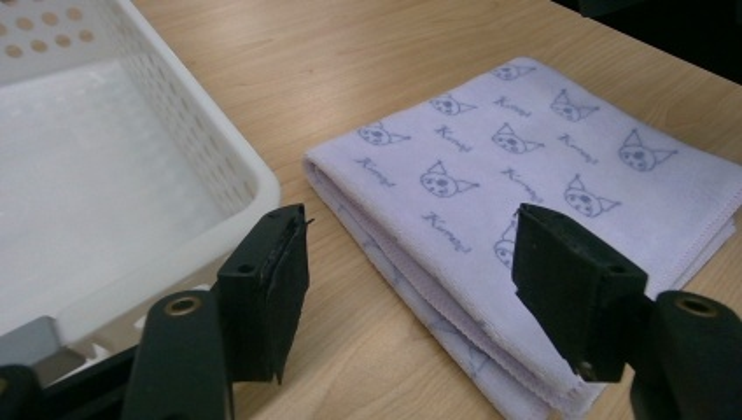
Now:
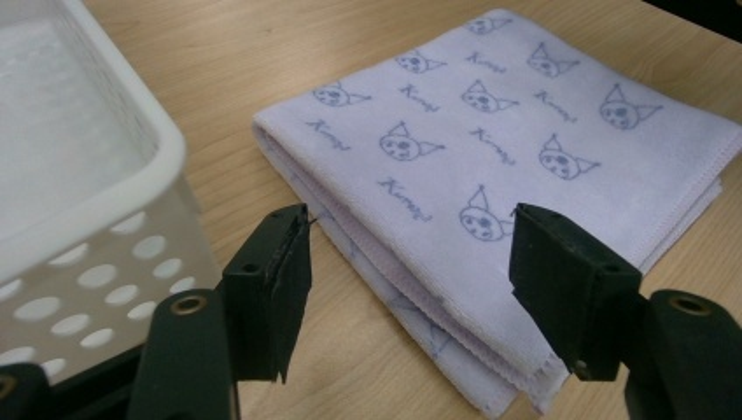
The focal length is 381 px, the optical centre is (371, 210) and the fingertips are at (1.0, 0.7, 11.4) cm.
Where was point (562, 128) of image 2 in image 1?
[585, 169]
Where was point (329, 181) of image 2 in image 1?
[379, 214]
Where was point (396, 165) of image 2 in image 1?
[436, 201]
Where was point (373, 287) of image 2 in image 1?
[415, 311]
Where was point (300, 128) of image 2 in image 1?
[349, 165]
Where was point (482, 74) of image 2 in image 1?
[509, 117]
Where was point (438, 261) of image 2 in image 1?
[479, 289]
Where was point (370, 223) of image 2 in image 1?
[416, 253]
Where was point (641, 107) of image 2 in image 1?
[657, 151]
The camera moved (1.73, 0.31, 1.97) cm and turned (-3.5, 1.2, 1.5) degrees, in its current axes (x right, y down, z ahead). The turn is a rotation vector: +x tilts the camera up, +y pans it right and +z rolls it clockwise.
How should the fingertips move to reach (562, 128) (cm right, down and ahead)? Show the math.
Match in image 1: (585, 169)
Lens distortion: small
Corrected for the turn = (585, 169) rotated by (3.5, -1.2, -1.5) degrees = (575, 140)
Disparity in x = 575 - 562 = 13 px
Pixels from centre = 575 - 371 = 204 px
Depth = (focal length × move right - pixels from centre × move ahead) / disparity = (381 × 1.73 - 204 × 1.97) / 13 = (659.13 - 401.88) / 13 = 257.25 / 13 = 19.8 cm
Right of the camera = (x - centre x) × depth / focal length = (562 - 371) × 19.8 / 381 = 9.9 cm
Down from the camera = (y - centre y) × depth / focal length = (128 - 210) × 19.8 / 381 = -4.3 cm
Offset = (right, down, depth) - fingertips = (9.9, -4.3, 19.8) - (1.0, 0.7, 11.4) = (8.9, -5.0, 8.4) cm
If I closed now, would that point be between the fingertips? no
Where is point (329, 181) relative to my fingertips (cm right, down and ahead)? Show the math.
Match in image 1: (379, 214)
Lens distortion: small
Corrected for the turn = (379, 214) rotated by (3.5, -1.2, -1.5) degrees = (371, 191)
Disparity in x = 371 - 329 = 42 px
Pixels from centre = 371 - 371 = 0 px
Depth = (focal length × move right - pixels from centre × move ahead) / disparity = (381 × 1.73 - 0 × 1.97) / 42 = (659.13 - 0) / 42 = 659.13 / 42 = 15.7 cm
Right of the camera = (x - centre x) × depth / focal length = (329 - 371) × 15.7 / 381 = -1.7 cm
Down from the camera = (y - centre y) × depth / focal length = (181 - 210) × 15.7 / 381 = -1.2 cm
Offset = (right, down, depth) - fingertips = (-1.7, -1.2, 15.7) - (1.0, 0.7, 11.4) = (-2.7, -1.9, 4.3) cm
If I closed now, would that point be between the fingertips? no
